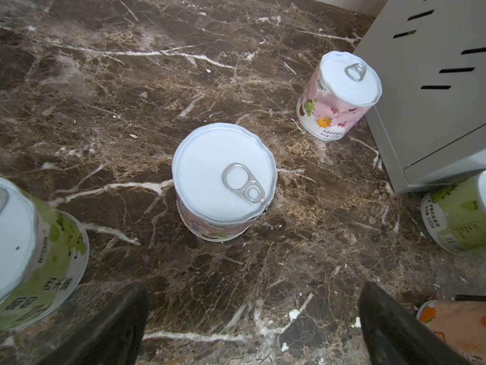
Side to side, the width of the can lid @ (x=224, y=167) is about 7.3 cm.
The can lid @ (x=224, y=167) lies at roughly 15.3 cm from the camera.
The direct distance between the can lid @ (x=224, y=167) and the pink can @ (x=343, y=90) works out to 15.4 cm.
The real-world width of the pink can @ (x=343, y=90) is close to 6.7 cm.
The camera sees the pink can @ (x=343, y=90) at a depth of 22.2 cm.
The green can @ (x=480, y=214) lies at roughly 20.5 cm from the camera.
